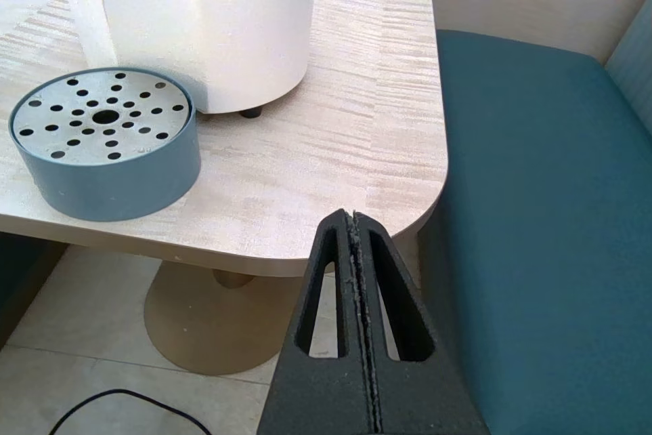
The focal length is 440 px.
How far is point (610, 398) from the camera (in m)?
0.549
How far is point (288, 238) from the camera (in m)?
0.300
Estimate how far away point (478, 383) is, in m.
0.577
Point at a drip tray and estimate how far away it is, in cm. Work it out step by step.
Location: (103, 142)
Endpoints: (22, 158), (195, 130)
Size in the image = sqrt((195 - 22)**2 + (158 - 130)**2) = 175 px
True size ~ 10.7 cm
Depth = focal length * true size / size in the image = 440 * 10.7 / 175 = 26.9 cm
